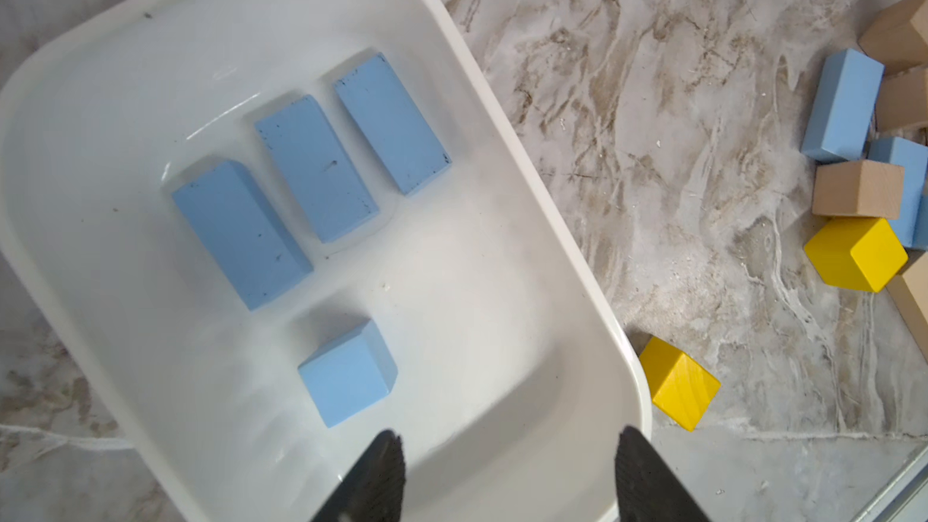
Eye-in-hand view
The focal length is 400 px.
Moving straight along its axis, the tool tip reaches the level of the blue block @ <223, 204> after 0.102 m.
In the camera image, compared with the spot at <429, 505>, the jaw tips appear higher.
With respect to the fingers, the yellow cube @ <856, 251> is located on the right.
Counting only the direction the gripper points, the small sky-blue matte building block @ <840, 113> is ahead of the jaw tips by 0.178 m.
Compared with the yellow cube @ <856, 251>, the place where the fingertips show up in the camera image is lower.
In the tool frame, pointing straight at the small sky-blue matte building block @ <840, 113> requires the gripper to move up.
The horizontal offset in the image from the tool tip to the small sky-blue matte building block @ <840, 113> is 0.197 m to the right.
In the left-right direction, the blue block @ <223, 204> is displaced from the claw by 0.131 m to the left.
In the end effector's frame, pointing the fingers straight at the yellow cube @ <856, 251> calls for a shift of 0.194 m to the right and 0.029 m down.
